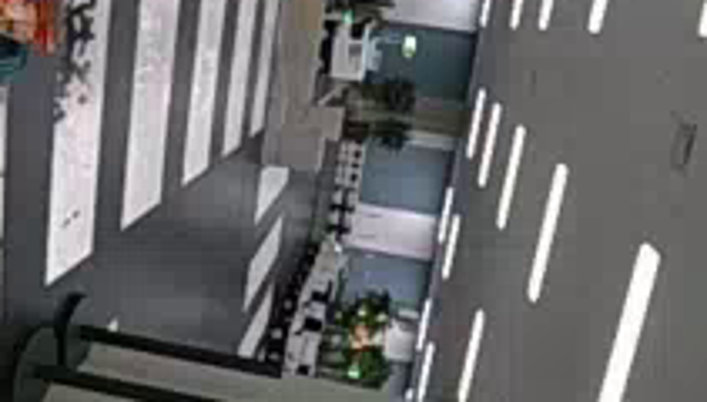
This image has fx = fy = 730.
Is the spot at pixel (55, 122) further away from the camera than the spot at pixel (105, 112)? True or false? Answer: False
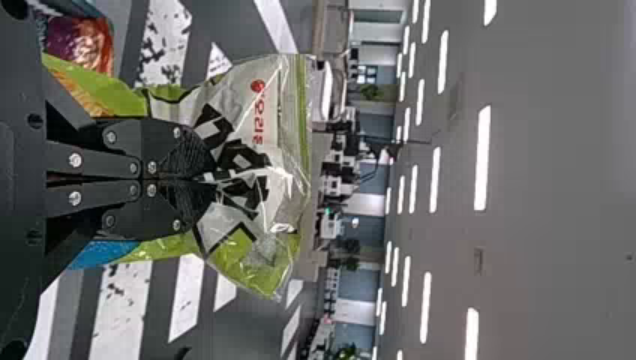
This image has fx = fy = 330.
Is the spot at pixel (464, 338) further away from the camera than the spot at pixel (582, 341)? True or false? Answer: True
